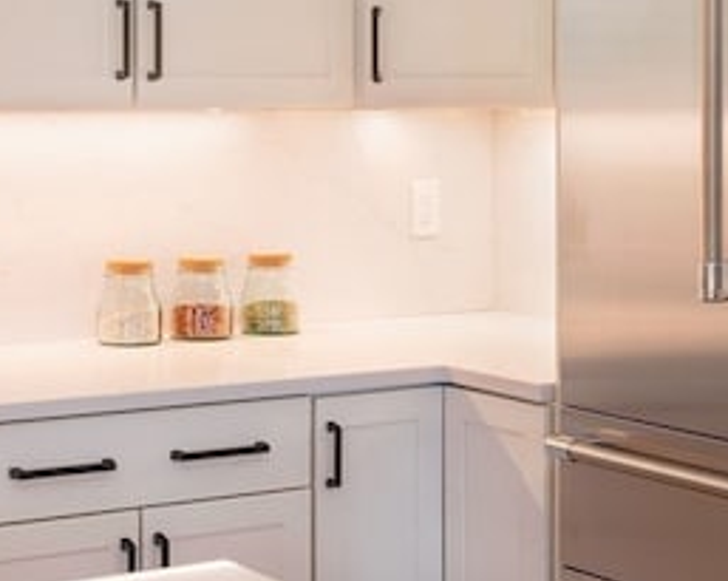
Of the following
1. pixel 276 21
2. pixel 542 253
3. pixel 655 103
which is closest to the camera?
pixel 655 103

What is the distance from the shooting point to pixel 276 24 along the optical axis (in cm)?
338

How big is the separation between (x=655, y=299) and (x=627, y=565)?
431 mm

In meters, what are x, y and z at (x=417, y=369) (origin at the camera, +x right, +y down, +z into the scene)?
(0.09, 0.14, 3.27)

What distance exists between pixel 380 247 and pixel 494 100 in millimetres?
576

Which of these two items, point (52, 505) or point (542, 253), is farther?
point (542, 253)

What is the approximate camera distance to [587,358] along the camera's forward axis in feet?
9.95

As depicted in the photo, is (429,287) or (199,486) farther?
(429,287)

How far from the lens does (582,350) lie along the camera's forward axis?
9.97 ft

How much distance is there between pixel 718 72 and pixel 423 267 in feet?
4.47

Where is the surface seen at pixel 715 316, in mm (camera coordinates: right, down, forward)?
(513, 35, 2794)

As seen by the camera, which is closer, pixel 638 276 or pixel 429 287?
pixel 638 276

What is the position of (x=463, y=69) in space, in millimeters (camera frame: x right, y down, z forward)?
(183, -408, 3455)

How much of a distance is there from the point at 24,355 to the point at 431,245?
3.32 ft

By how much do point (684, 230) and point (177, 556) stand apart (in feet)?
3.13

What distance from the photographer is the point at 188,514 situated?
9.98 feet

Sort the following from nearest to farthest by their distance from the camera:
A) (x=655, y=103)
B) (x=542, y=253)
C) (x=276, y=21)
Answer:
(x=655, y=103)
(x=276, y=21)
(x=542, y=253)

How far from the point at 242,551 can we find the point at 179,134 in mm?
924

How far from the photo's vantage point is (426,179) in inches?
157

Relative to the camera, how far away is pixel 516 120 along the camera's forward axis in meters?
4.01

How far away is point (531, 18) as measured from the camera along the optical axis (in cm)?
342

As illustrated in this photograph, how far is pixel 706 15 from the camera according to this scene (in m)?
2.72

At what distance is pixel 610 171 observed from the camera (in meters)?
2.95
